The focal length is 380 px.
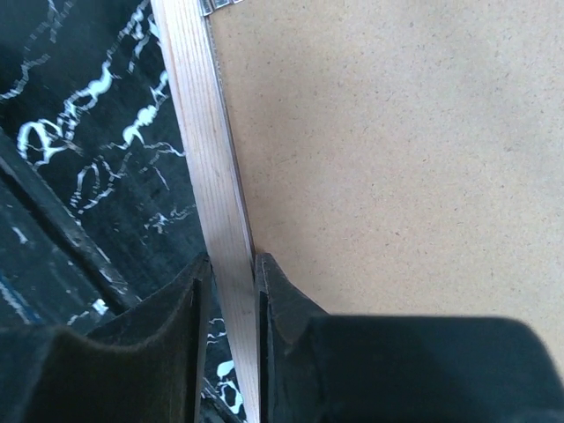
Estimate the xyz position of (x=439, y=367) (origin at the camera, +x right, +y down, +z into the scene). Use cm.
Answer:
(1.3, 1.3, 3.2)

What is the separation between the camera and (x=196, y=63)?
5.22 inches

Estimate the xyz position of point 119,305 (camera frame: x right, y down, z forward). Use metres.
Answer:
(-0.117, 0.068, 0.266)

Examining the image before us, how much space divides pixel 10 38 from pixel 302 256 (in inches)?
8.67

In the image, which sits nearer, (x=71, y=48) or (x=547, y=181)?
(x=547, y=181)

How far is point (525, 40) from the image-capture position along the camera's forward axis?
0.145m

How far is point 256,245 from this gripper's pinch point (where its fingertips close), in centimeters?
2.4

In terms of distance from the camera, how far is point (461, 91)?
0.150 meters

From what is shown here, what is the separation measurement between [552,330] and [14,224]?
0.337 meters

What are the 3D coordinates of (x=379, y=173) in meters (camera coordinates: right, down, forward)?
(0.040, -0.016, 0.162)

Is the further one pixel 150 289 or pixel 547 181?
pixel 150 289

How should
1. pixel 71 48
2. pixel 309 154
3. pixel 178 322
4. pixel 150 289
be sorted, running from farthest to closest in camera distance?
1. pixel 150 289
2. pixel 71 48
3. pixel 309 154
4. pixel 178 322

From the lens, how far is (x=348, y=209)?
0.549 feet

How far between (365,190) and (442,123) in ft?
0.129

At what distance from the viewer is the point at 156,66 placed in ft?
0.691

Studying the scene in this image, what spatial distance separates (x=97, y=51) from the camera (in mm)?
213

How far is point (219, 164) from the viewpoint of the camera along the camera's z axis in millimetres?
145

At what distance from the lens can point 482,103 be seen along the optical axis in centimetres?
15.3

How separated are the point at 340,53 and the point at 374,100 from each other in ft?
0.072

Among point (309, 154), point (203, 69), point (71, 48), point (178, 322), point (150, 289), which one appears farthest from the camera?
point (150, 289)

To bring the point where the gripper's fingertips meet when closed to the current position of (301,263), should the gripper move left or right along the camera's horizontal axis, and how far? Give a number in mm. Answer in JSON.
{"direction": "right", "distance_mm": 28}

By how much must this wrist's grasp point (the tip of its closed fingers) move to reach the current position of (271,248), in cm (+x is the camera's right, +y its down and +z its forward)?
(1.5, -0.3, 2.4)

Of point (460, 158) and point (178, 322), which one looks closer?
point (178, 322)

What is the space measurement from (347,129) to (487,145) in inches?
2.29

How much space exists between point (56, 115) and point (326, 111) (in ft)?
0.586

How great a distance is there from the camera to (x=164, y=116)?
218 millimetres

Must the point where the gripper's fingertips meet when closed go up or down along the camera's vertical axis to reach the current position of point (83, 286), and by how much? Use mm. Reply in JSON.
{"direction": "down", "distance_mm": 36}
